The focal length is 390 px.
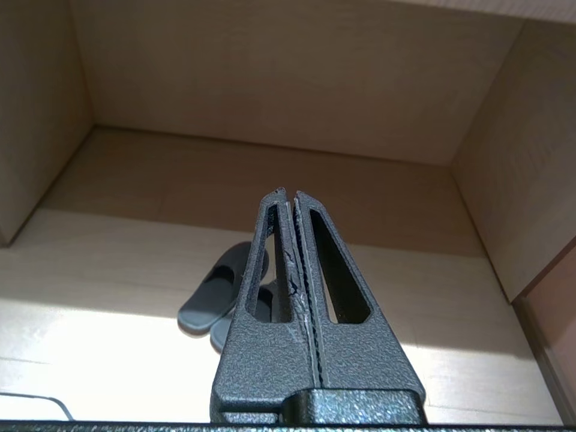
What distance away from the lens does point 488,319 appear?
0.898 metres

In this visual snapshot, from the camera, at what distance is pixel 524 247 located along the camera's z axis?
2.962 feet

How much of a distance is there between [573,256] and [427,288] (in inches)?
11.32

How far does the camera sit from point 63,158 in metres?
1.043

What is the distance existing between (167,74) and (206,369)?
81.7 centimetres

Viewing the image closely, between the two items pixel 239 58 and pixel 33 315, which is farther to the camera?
pixel 239 58

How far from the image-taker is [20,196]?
867 millimetres

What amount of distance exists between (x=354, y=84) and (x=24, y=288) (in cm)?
97.0

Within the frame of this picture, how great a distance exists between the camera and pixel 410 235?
3.456ft

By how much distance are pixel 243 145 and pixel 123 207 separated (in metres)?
0.432

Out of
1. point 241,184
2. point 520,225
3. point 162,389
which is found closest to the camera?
point 162,389

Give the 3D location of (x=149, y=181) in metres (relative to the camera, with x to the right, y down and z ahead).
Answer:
(-0.391, -0.098, 1.068)

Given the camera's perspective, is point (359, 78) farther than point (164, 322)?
Yes

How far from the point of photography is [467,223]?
1.117 metres

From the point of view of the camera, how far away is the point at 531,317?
34.49 inches

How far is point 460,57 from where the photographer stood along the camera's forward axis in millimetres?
1046

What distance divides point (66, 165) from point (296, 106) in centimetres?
68.8

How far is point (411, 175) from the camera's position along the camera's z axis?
4.066 feet

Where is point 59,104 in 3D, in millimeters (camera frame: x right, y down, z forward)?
(-608, -298, 987)

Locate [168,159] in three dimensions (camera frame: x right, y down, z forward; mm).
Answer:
(-359, -169, 1142)

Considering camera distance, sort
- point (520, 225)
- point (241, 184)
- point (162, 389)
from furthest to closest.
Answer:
point (241, 184) → point (520, 225) → point (162, 389)

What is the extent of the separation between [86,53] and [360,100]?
2.614 ft

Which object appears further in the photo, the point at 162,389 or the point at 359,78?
the point at 359,78
